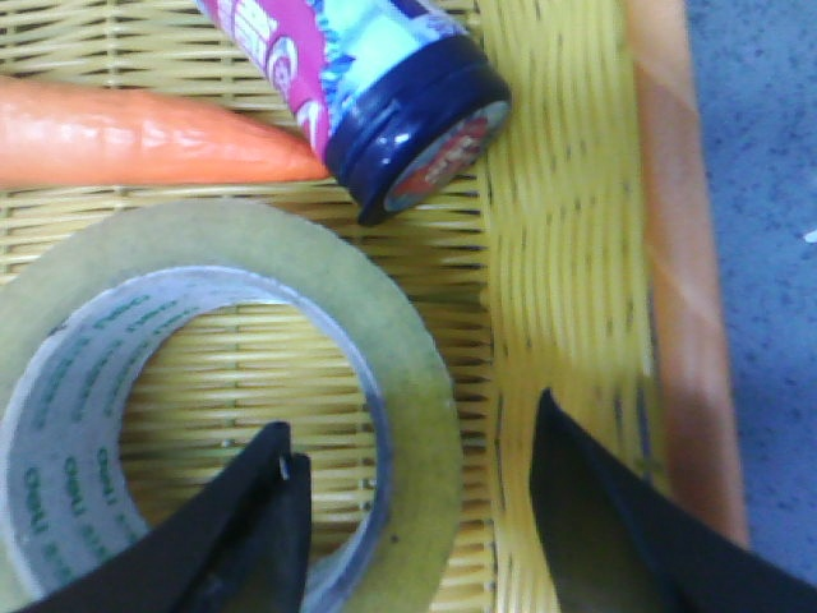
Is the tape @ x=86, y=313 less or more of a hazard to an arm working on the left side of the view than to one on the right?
More.
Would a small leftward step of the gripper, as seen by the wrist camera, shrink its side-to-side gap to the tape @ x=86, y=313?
Yes.
